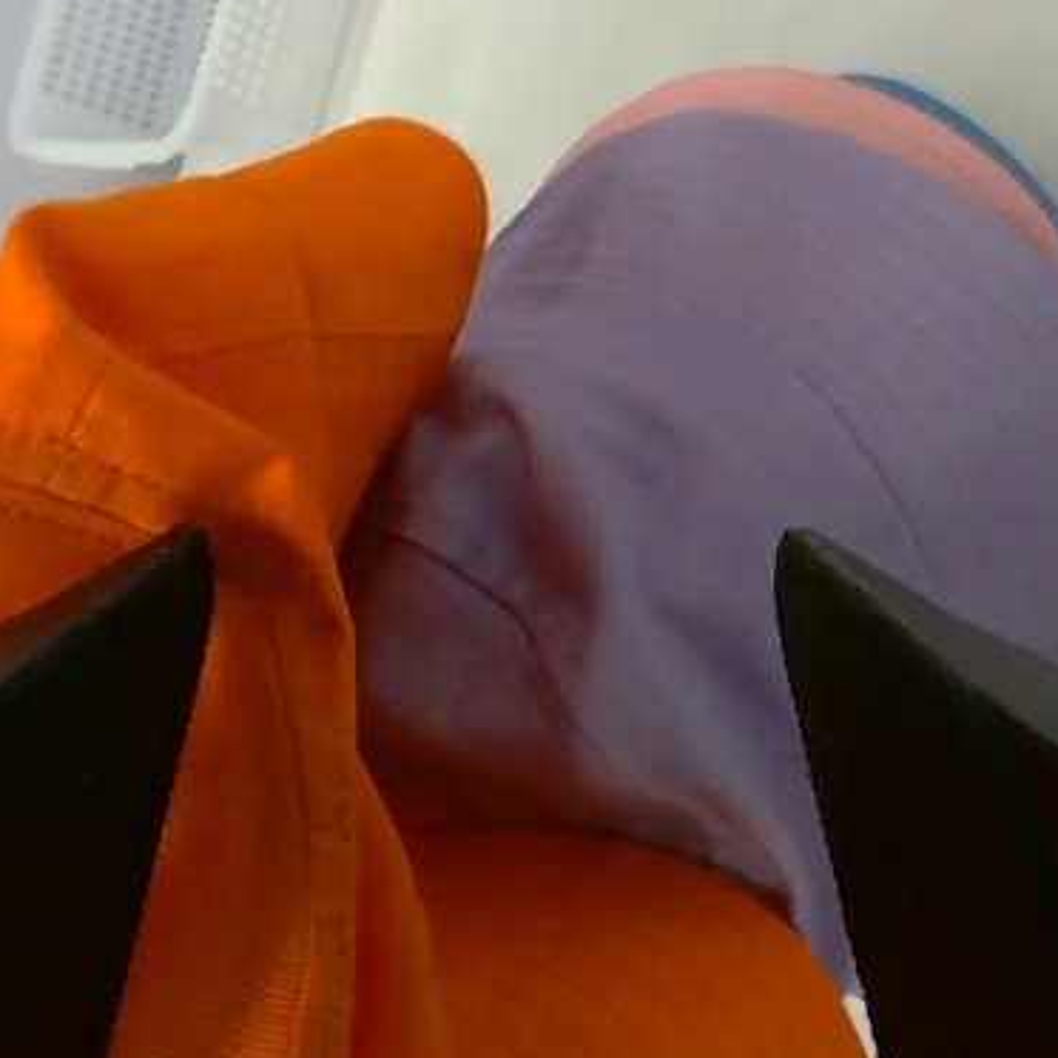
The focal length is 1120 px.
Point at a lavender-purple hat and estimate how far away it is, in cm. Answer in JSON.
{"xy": [749, 331], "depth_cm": 22.5}
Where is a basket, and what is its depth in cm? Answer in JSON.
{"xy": [166, 12], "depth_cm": 83.1}
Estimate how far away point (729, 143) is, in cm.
25.0
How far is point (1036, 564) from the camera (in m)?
0.214
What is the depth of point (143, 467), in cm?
13.7
